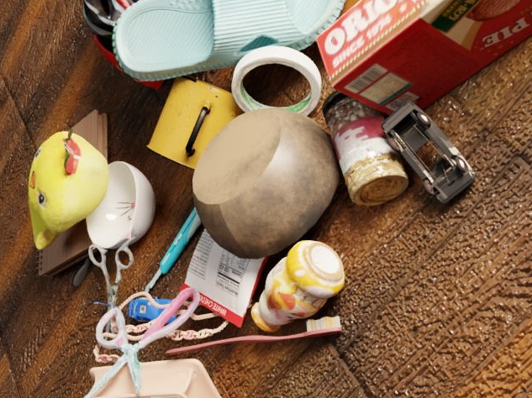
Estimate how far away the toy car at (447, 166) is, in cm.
68.4
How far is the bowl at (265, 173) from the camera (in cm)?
78.6
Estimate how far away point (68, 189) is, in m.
0.961
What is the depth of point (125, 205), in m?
0.986
